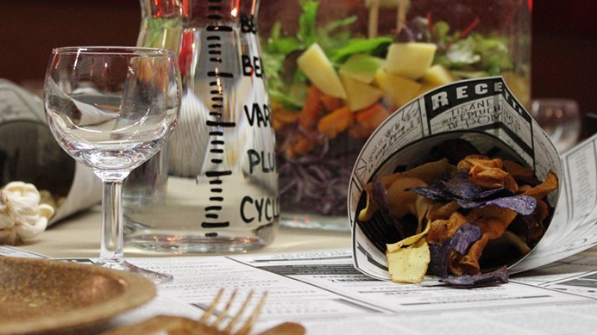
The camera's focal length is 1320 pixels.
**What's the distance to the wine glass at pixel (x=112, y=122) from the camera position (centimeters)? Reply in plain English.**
Roughly 72.3 cm.

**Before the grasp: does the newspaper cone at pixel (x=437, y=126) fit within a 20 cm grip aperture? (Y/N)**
Y

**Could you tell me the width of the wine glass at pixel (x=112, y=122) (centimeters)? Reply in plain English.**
Something like 7.0 cm.

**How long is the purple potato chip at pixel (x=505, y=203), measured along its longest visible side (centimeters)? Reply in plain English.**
around 4.2 cm

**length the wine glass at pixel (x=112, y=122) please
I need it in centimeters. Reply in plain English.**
Roughly 12.3 cm at its longest.

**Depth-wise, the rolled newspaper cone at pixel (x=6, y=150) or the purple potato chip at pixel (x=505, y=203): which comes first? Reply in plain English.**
Closer: the purple potato chip

